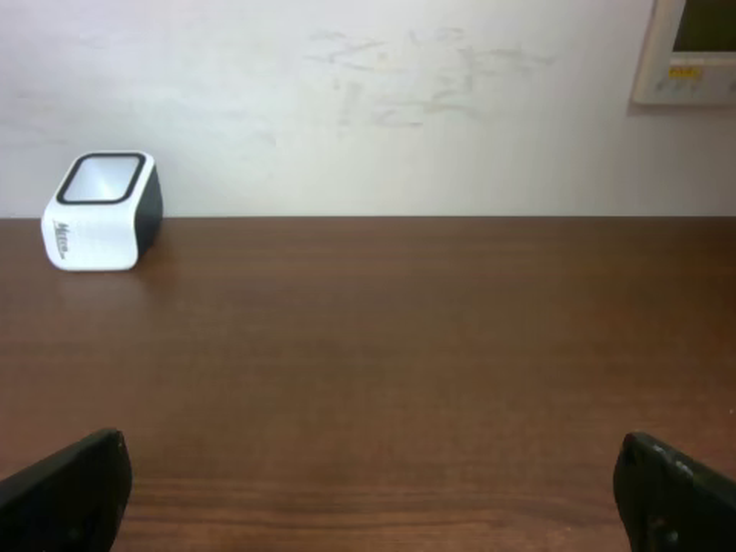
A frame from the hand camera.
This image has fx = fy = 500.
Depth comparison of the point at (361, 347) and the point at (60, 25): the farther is the point at (60, 25).
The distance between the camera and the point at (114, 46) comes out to 537 mm.
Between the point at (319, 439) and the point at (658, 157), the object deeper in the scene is the point at (658, 157).
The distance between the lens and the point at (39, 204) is 616 mm.
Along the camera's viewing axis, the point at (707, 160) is 614 mm out.
